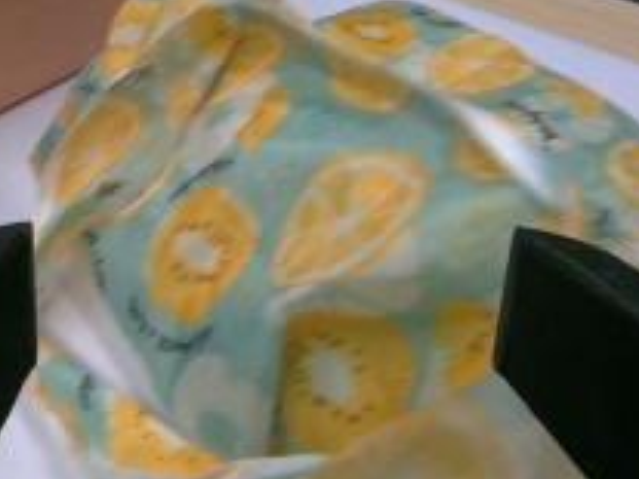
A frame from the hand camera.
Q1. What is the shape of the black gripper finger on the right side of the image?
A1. The gripper finger on the right is block-like, with flat faces and angular edges.

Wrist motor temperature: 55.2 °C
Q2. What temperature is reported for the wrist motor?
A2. The reported wrist motor temperature is 55.2 °C.

Q3. Estimate depth: the cloth at 319,245. Use inches.
A3. 8 inches

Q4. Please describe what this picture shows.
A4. The picture shows a crumpled, teal sheet of thin material printed with yellow fruit slices and dark lettering, lying on a pale surface between two black gripper fingers.

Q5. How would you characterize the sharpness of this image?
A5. The image is rather soft and blurry, with little fine detail.

